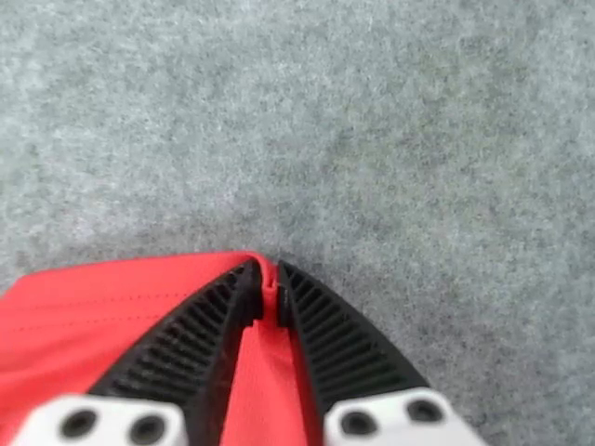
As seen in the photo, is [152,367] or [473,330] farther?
[473,330]

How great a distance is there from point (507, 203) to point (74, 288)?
0.460 ft

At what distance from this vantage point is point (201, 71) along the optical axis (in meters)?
0.134

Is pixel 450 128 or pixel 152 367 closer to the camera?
pixel 152 367

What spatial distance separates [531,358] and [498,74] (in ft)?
0.305

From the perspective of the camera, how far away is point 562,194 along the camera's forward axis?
0.137 metres

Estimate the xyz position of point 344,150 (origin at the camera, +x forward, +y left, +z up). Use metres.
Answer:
(0.136, -0.017, 0.022)

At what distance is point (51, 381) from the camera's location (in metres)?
0.133

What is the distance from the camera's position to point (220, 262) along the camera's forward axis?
134 mm

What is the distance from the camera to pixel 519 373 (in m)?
0.140

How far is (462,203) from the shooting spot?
13.7 cm

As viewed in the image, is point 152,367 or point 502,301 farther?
point 502,301

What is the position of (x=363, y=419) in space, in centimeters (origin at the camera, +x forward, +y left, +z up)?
(7.4, -1.2, -3.5)

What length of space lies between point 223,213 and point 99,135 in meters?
0.047

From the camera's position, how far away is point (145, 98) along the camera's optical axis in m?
0.135

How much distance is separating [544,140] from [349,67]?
0.067m

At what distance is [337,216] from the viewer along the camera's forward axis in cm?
13.7

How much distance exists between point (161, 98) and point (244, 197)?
4.1 centimetres

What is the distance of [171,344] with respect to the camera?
0.093 meters

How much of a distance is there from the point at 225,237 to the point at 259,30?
6.7cm

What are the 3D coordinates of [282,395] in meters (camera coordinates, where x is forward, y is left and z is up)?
(0.132, 0.003, -0.056)
